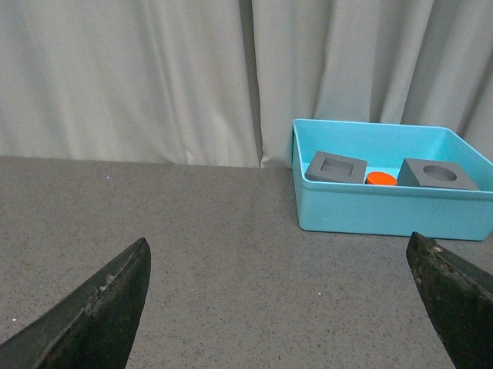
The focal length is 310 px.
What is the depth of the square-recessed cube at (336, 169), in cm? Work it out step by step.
Real size ≈ 8.8 cm
Edges: (310, 164), (363, 174)
Size in the image = √((363 - 310)² + (174 - 164)²) = 54 px
Depth = focal length · real size / size in the image = 310 · 8.8 / 54 = 50.5 cm
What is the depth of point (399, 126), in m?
0.625
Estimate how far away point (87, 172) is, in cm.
64.4
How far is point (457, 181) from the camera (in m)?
0.495
